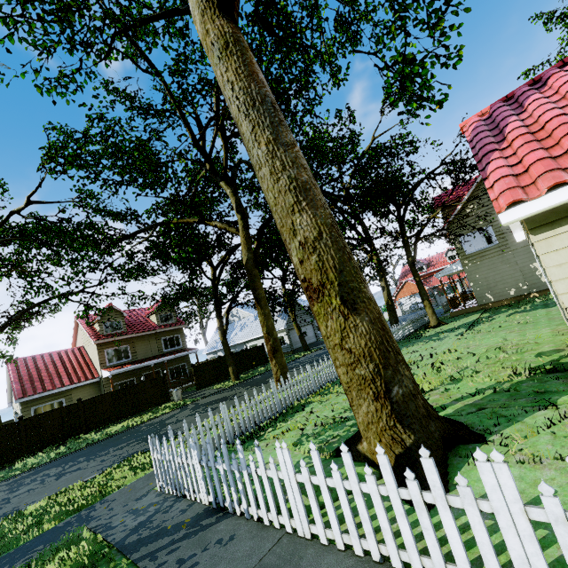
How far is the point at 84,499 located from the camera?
7.04 metres

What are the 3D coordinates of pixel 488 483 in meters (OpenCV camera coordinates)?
(1.58, 1.54, 2.20)

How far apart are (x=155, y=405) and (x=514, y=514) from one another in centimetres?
2375

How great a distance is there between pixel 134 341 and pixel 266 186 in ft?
86.3

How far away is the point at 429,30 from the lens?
994 cm

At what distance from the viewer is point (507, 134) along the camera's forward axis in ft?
20.8

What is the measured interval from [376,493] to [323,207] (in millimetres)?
4047

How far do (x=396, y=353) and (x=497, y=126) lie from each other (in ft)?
21.5

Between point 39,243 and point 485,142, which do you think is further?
point 39,243

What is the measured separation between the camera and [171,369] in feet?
92.3

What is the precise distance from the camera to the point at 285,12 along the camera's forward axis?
11.2 metres

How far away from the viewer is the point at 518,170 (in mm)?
5406

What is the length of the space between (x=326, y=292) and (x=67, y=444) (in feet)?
62.7

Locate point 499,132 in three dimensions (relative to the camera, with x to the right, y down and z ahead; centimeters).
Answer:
(507, -356, 669)

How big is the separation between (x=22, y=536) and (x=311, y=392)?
8075mm

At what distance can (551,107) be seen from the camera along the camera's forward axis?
5.85 metres

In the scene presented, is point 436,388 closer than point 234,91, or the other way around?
point 234,91

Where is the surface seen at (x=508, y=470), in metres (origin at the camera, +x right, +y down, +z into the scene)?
(1.67, 1.39, 2.11)

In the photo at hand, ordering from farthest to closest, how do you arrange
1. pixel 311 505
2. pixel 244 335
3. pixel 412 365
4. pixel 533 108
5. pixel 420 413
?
pixel 244 335
pixel 412 365
pixel 533 108
pixel 420 413
pixel 311 505

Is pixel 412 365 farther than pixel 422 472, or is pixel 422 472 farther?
pixel 412 365

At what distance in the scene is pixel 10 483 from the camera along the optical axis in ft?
37.5

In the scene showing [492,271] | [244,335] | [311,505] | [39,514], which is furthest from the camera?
[244,335]

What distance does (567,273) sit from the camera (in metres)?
4.91
